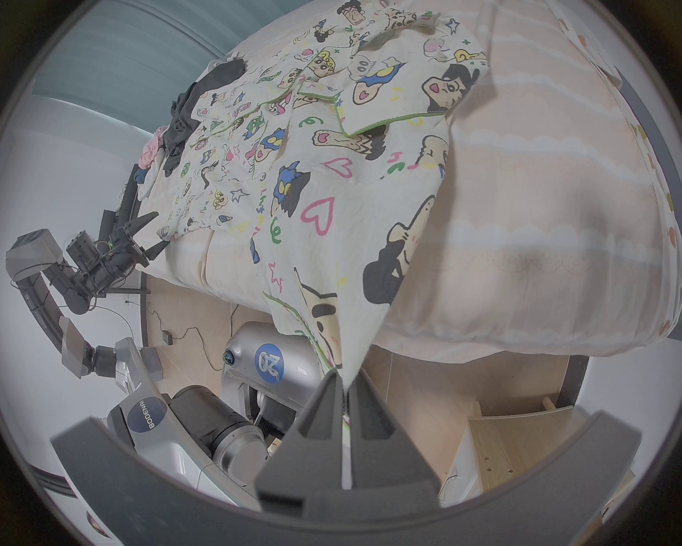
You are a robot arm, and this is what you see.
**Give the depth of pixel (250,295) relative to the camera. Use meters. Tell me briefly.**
It's 0.206 m away.

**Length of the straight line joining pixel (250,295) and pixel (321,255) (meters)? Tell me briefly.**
Roughly 0.156 m.

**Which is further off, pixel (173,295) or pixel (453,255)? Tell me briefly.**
Pixel (173,295) lies farther out.

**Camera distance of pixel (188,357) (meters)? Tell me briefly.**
1.091 m.

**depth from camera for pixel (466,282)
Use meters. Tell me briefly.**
It's roughly 0.109 m from the lens.

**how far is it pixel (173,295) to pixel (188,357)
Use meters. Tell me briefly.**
It comes to 0.543 m.

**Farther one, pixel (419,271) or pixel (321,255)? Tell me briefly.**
Pixel (419,271) sits farther back.

